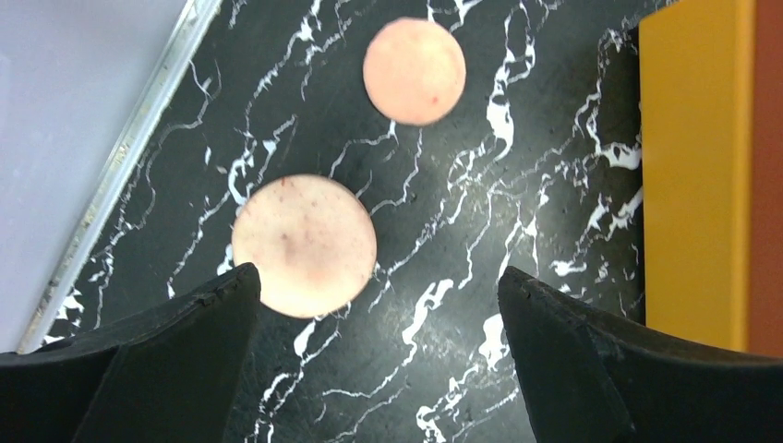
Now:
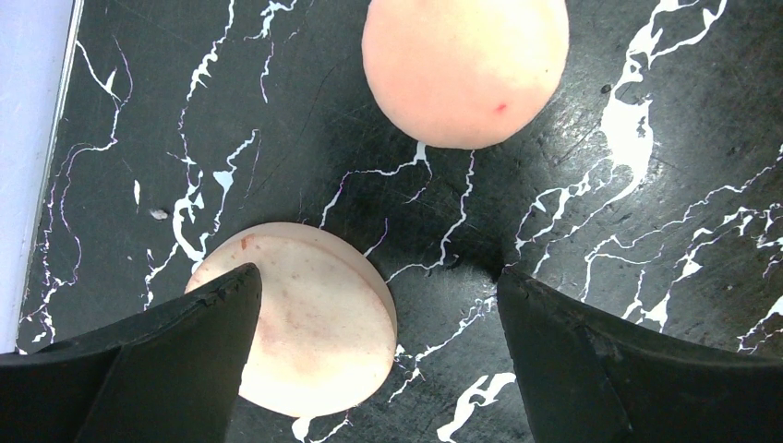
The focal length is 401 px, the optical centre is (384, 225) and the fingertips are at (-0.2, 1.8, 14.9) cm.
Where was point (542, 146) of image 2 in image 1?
[456, 128]
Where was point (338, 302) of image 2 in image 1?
[341, 221]
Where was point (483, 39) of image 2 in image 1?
[425, 65]
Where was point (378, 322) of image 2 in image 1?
[366, 235]
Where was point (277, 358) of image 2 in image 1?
[295, 267]
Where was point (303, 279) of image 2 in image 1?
[319, 205]
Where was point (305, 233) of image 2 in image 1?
[321, 178]
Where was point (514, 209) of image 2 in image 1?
[445, 164]
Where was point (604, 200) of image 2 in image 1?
[493, 159]
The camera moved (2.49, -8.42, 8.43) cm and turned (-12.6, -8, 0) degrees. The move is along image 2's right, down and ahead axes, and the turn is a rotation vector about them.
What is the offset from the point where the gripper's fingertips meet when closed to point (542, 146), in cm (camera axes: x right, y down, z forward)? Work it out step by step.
In image 1: (456, 128)
Lens distortion: small
With the camera's turn undone = (456, 128) rotated by (12.6, 8, 0) degrees = (525, 22)
Parallax in y = 22 − 146 = -124 px
Pixels from centre = 22 − 225 = -203 px
Depth = (focal length × move down − pixels from centre × move ahead) / parallax = (401 × (-8.42) − (-203) × 8.43) / (-124) = (-3376.42 − (-1711.29)) / (-124) = -1665.13 / (-124) = 13.4 cm
Right of the camera = (x − centre x) × depth / focal length = (542 − 384) × 13.4 / 401 = 5.3 cm
Down from the camera = (y − centre y) × depth / focal length = (146 − 225) × 13.4 / 401 = -2.6 cm
Offset = (right, down, depth) − fingertips = (5.3, -2.6, 13.4) − (-0.2, 1.8, 14.9) = (5.5, -4.4, -1.5) cm
Between the fingers? no
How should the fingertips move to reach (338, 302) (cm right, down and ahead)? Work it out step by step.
In image 1: (341, 221)
Lens distortion: small
With the camera's turn undone = (341, 221) rotated by (12.6, 8, 0) degrees = (397, 131)
Parallax in y = 131 − 302 = -171 px
Pixels from centre = 131 − 225 = -94 px
Depth = (focal length × move down − pixels from centre × move ahead) / parallax = (401 × (-8.42) − (-94) × 8.43) / (-171) = (-3376.42 − (-792.42)) / (-171) = -2584 / (-171) = 15.1 cm
Right of the camera = (x − centre x) × depth / focal length = (338 − 384) × 15.1 / 401 = -1.7 cm
Down from the camera = (y − centre y) × depth / focal length = (302 − 225) × 15.1 / 401 = 2.9 cm
Offset = (right, down, depth) − fingertips = (-1.7, 2.9, 15.1) − (-0.2, 1.8, 14.9) = (-1.5, 1.1, 0.2) cm
Between the fingers? yes
